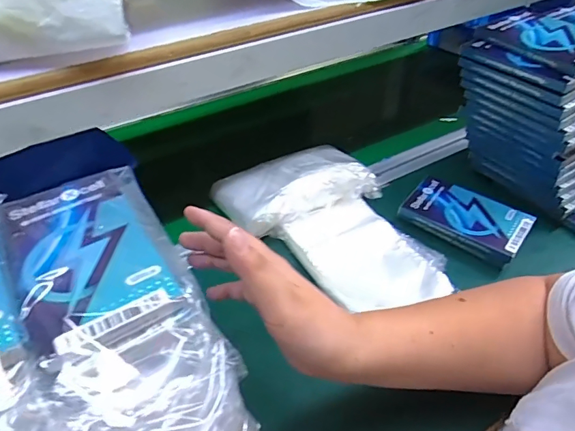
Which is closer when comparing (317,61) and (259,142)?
(317,61)

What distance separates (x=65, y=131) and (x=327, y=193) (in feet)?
0.947

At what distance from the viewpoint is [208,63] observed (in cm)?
40.8

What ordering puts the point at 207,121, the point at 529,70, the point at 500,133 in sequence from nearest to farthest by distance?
the point at 529,70, the point at 500,133, the point at 207,121

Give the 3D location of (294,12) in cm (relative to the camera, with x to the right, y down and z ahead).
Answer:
(0.7, -20.0, 44.3)

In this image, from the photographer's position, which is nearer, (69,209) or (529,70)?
(69,209)

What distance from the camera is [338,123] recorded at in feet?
2.913

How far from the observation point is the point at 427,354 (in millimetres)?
317

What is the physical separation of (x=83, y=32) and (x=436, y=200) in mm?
412

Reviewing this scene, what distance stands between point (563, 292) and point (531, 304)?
0.031 meters

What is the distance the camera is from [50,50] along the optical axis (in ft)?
1.130

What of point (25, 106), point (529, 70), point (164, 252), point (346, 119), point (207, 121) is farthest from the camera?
point (346, 119)

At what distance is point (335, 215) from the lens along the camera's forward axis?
0.543 meters

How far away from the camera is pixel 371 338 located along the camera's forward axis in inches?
12.00

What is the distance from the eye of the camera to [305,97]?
790 mm

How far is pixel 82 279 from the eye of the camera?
0.851 feet

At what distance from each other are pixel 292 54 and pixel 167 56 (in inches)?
5.56

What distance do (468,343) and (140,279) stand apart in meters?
0.230

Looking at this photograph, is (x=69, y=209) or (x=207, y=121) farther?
(x=207, y=121)

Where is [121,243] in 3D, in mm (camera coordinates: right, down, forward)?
(-104, 18, 280)

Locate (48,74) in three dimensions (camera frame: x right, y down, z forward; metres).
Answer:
(-0.189, -0.111, 0.354)

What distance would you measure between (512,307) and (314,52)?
0.327 m

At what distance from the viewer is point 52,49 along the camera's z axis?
344mm
